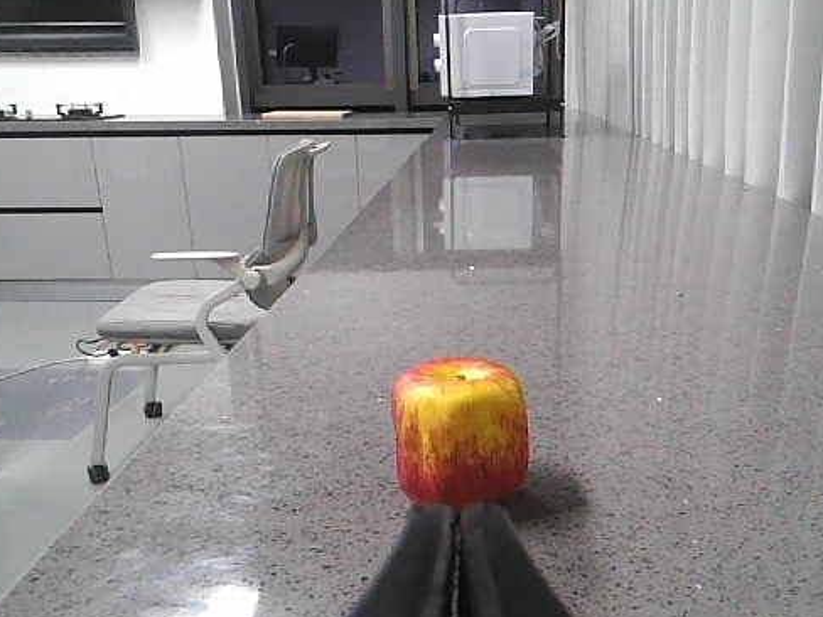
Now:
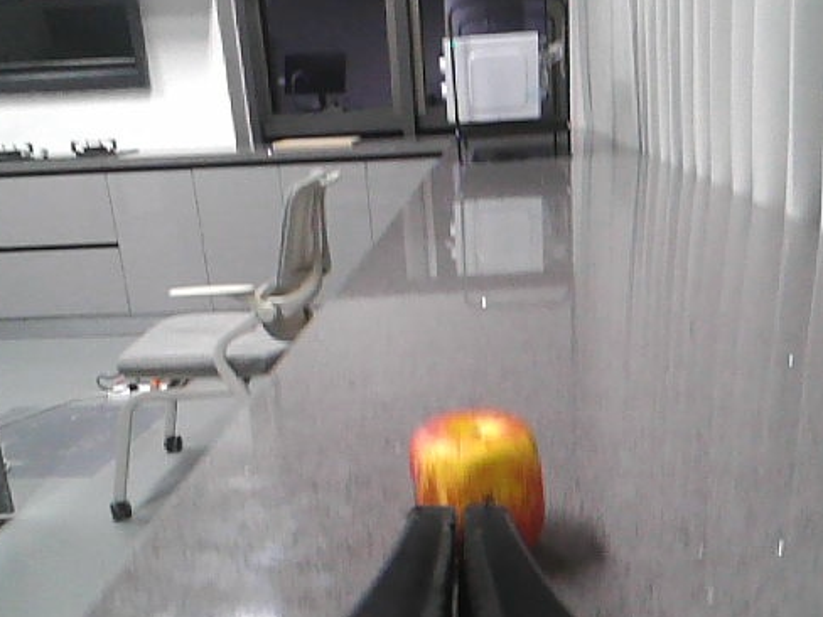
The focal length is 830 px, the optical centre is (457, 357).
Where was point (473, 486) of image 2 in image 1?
[456, 429]
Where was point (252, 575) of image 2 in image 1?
[225, 515]
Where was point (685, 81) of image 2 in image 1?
[681, 63]
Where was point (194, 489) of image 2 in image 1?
[170, 432]
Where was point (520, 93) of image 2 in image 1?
[514, 71]
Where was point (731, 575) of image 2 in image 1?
[715, 526]
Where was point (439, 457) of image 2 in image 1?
[422, 400]
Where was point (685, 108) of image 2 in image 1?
[679, 90]
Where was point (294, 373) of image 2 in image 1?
[275, 330]
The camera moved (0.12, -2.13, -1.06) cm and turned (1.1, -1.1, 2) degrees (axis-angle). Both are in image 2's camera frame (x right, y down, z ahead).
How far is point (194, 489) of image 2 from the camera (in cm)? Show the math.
In image 1: (170, 432)
Lens distortion: small
Without the rotation = (170, 432) rotated by (-1.1, 1.1, -2) degrees = (190, 457)
Disparity in y = 457 - 489 = -32 px
Pixels from centre = 457 - 357 = 100 px
Depth = (focal length * move down - pixels from centre * move ahead) / disparity = (830 * (-2.13) - 100 * (-1.06)) / (-32) = (-1767.9 - (-106)) / (-32) = -1661.9 / (-32) = 51.9 cm
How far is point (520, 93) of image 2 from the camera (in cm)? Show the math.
In image 1: (514, 71)
Lens distortion: small
Without the rotation = (514, 71) rotated by (-1.1, 1.1, -2) degrees = (520, 86)
Disparity in y = 86 - 93 = -7 px, too small to triangulate
Estimated depth: about 266.9 cm
